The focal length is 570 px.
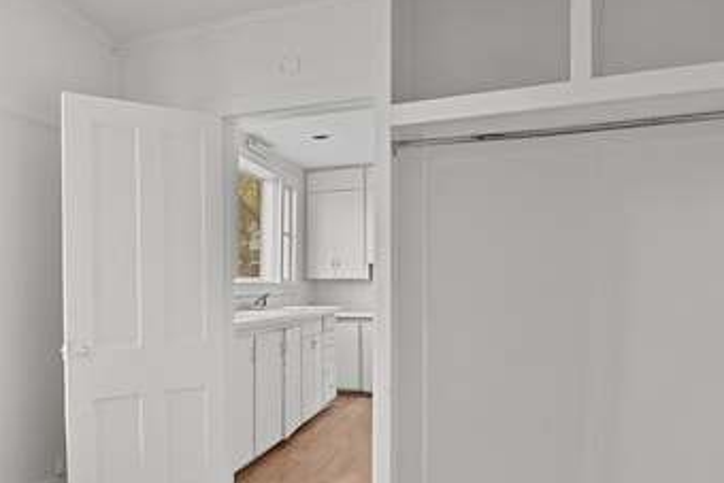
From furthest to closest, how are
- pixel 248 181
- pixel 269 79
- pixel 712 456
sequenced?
pixel 248 181
pixel 269 79
pixel 712 456

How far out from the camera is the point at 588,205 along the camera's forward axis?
2.68 meters

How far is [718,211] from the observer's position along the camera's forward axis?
8.39ft

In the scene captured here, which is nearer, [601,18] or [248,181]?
[601,18]

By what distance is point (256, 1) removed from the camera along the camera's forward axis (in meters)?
3.07

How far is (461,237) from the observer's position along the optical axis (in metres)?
2.80

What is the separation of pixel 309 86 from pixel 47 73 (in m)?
1.39

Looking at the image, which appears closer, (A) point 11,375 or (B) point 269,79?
(A) point 11,375

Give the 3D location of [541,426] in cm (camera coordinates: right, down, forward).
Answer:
(75, 82, 266)

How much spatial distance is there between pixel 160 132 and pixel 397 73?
121cm

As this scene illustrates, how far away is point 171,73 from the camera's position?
3303 mm

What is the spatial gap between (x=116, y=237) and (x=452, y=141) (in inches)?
64.9

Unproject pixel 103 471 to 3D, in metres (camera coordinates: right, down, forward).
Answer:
(-1.27, 1.13, 2.55)

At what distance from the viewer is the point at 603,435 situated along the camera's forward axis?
2.60 m

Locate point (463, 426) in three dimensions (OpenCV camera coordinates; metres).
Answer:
(0.44, 0.86, 2.74)

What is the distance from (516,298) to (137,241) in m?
1.81

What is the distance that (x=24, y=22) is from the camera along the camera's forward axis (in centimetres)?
268

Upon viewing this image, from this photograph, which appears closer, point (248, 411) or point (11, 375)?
point (11, 375)

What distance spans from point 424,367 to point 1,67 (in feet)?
8.21

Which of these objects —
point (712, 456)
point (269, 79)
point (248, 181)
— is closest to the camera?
point (712, 456)

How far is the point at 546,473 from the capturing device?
2646mm

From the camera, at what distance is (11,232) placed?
2.59m

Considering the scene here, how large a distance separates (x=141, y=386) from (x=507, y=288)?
5.96ft
